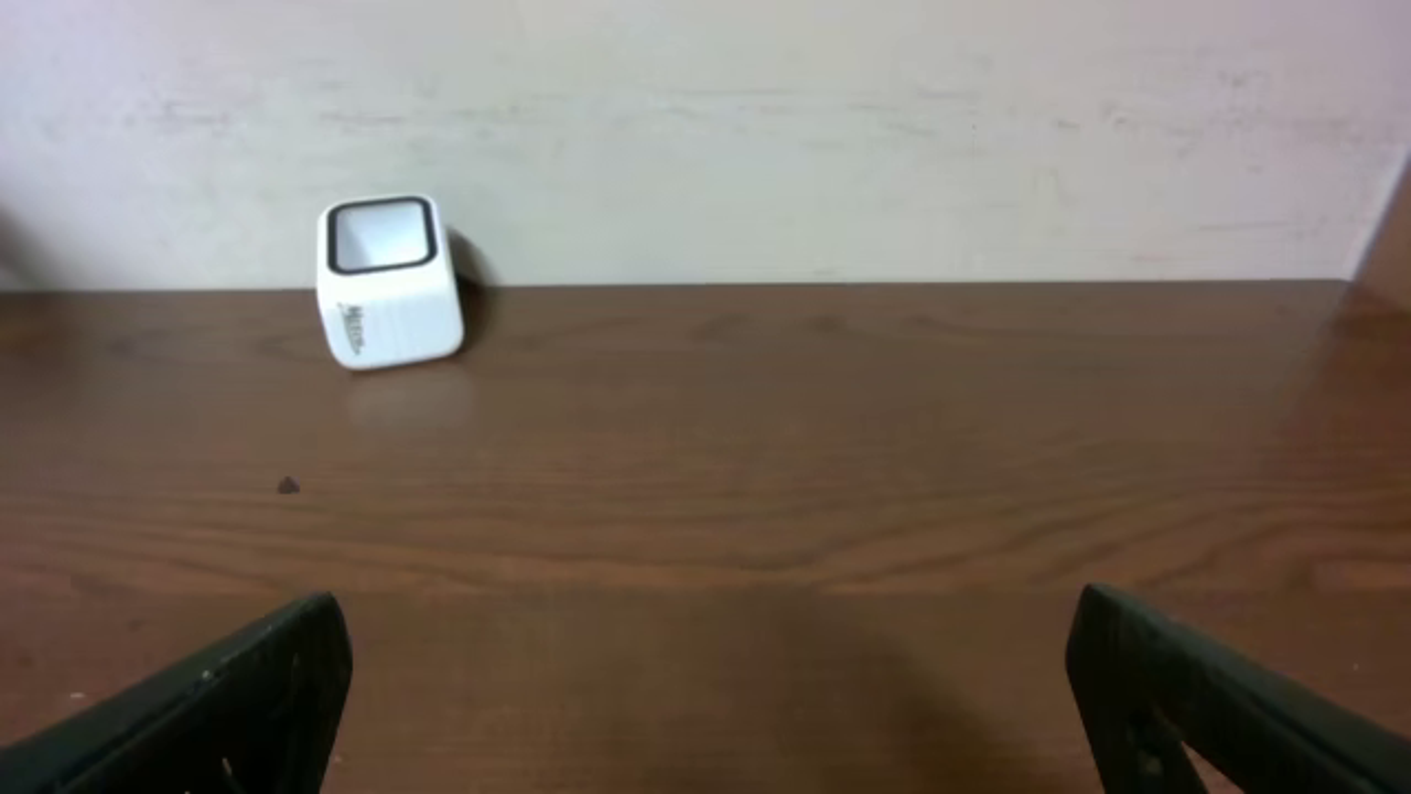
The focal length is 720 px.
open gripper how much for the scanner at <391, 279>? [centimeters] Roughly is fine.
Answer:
approximately 9 centimeters
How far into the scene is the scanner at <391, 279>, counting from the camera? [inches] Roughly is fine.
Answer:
approximately 19 inches
